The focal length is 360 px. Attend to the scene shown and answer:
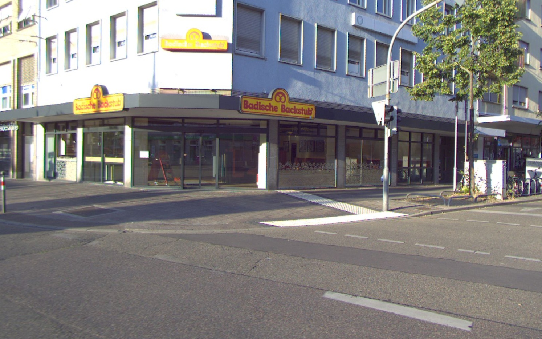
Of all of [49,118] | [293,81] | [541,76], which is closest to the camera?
[293,81]

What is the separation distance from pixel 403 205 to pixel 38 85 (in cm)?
1772

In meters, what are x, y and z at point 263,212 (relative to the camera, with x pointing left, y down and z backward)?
(0.19, 1.10, -9.56)

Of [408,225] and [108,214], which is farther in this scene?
[108,214]

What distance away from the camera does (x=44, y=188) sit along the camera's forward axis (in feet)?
47.0

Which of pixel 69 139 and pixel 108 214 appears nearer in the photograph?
pixel 108 214

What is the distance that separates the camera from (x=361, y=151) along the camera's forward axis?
23238 mm

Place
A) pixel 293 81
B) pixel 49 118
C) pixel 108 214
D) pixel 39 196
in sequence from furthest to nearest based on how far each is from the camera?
pixel 49 118
pixel 293 81
pixel 39 196
pixel 108 214

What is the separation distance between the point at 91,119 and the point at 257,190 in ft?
25.7

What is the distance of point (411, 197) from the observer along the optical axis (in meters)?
13.6

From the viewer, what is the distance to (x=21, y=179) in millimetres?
19986

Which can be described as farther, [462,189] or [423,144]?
[423,144]

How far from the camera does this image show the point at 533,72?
25.8 metres

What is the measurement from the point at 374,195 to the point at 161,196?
7.67 meters

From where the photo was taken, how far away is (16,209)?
1005cm

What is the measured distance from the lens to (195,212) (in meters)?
9.46

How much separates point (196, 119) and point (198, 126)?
786 millimetres

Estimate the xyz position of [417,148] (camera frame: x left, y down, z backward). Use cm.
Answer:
(-841, -116, -2016)

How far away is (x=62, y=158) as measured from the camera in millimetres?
17056

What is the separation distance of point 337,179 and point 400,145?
7362mm

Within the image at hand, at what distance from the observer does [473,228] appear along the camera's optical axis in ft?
25.6

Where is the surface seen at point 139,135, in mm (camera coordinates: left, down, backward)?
(5194, -1303, -14290)

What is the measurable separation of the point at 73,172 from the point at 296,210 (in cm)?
1136
